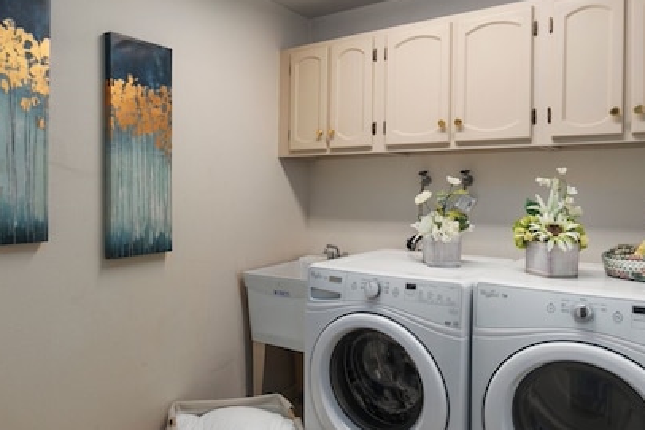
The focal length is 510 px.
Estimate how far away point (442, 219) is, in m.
2.12
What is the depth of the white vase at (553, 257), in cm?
182.8
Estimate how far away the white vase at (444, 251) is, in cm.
211.5
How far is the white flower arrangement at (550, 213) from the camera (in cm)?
188.5
